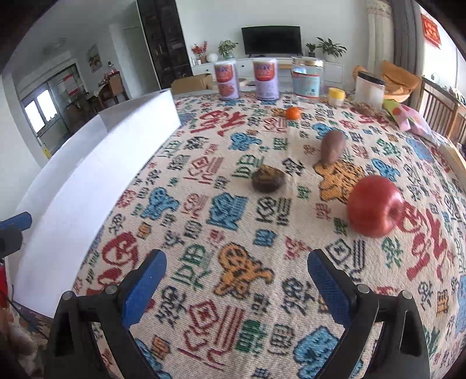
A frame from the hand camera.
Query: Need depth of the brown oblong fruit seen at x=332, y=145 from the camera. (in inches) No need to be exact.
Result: Maybe 9 in.
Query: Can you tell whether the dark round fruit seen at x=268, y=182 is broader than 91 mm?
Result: no
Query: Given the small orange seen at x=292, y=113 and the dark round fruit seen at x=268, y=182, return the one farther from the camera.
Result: That would be the small orange.
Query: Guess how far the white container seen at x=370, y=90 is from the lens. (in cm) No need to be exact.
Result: Maybe 30 cm.
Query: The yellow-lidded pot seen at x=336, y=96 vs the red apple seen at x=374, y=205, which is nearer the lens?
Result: It's the red apple.
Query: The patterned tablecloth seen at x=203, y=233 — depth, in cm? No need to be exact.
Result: The camera is 20 cm from the patterned tablecloth seen at x=203, y=233.
